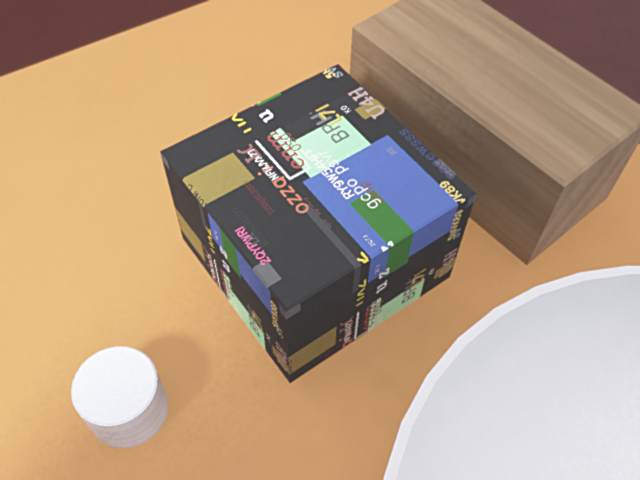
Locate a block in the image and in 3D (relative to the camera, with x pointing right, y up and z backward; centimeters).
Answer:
[499,114], at (6.5, 4.6, -25.5)

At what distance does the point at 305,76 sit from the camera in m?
0.34

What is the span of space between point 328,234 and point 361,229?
1.1cm

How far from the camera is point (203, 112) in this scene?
32.6cm

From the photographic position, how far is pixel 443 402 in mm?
208

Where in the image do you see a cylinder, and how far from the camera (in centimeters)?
(120,396), 22.4 centimeters

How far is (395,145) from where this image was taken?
0.24 meters

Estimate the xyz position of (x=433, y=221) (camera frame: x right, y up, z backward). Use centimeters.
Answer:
(3.7, 0.6, -22.7)

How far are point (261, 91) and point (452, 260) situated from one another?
0.429 ft

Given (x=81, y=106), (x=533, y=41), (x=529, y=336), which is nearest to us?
(x=529, y=336)

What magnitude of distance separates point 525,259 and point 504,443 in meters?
0.08

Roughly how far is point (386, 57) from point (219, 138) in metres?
0.08

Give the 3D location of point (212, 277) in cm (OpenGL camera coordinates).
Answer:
(-4.2, -1.5, -27.3)

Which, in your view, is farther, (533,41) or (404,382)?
(533,41)

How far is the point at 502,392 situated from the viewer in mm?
224

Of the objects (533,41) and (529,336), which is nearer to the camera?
(529,336)

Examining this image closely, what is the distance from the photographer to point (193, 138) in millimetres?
243

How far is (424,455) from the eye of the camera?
0.665 feet

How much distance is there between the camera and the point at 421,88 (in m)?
0.27
